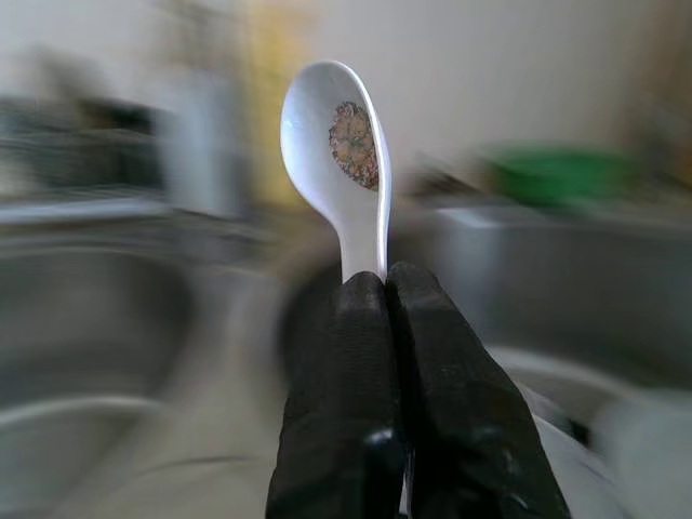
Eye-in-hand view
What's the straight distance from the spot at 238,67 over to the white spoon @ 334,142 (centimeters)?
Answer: A straight line from the spot at 238,67 to the white spoon @ 334,142 would be 29 cm long.
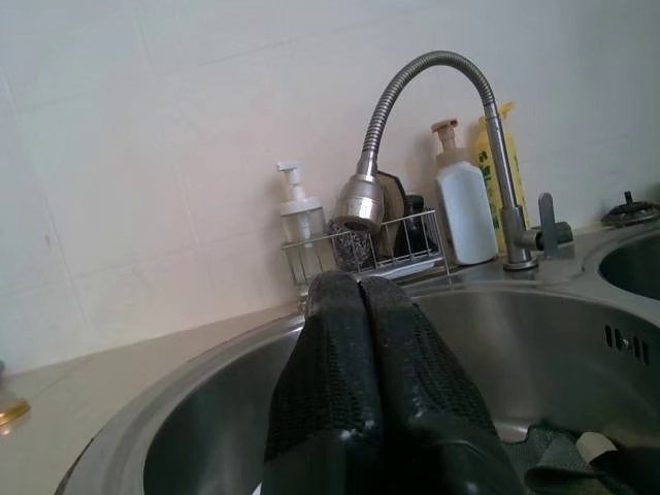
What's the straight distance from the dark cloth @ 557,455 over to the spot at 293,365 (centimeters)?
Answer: A straight line from the dark cloth @ 557,455 to the spot at 293,365 would be 39 cm long.
